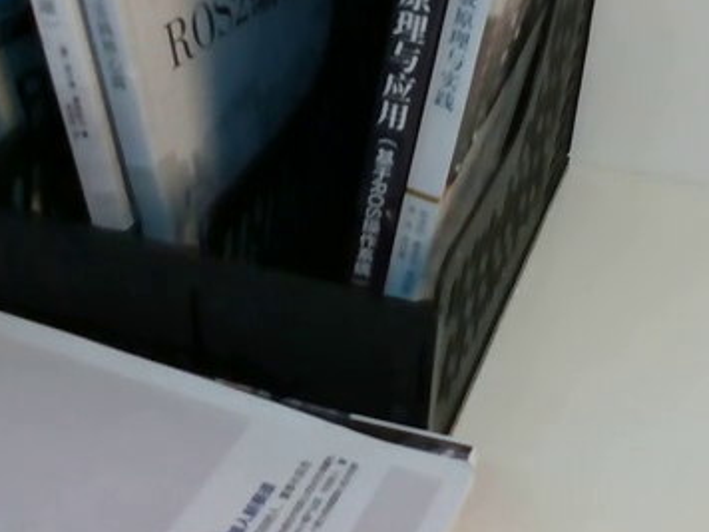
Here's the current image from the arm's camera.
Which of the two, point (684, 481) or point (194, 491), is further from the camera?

point (684, 481)

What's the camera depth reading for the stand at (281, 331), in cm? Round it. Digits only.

41

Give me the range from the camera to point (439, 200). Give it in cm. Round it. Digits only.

39

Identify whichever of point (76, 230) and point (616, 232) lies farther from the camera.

point (616, 232)

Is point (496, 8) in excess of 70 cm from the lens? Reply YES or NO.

NO

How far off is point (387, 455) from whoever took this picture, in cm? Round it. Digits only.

39

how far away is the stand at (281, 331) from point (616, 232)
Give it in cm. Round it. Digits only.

25

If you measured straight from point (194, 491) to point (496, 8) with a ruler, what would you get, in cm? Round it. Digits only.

18

